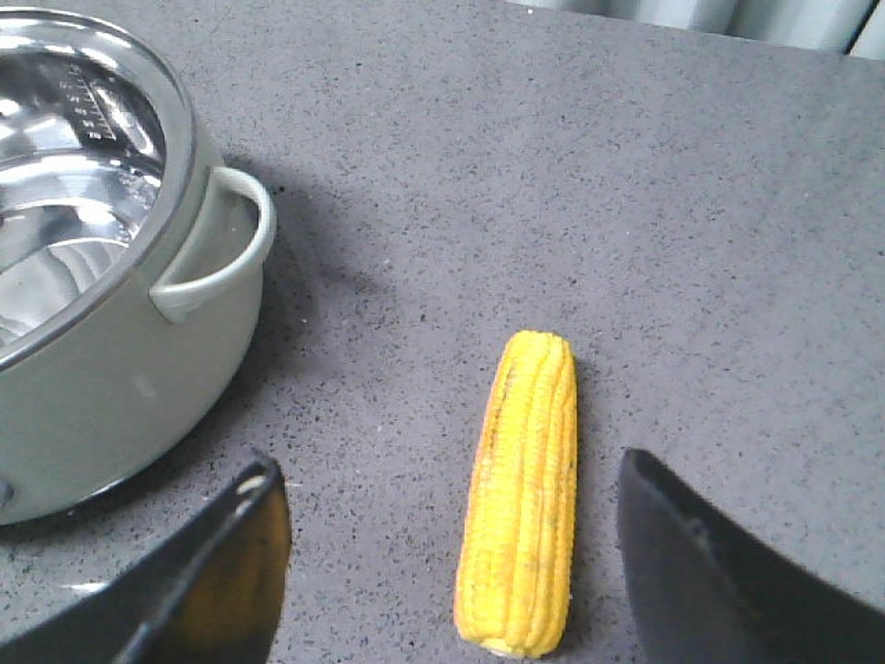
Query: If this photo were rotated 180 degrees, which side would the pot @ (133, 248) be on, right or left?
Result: right
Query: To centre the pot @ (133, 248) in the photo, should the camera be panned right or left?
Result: left
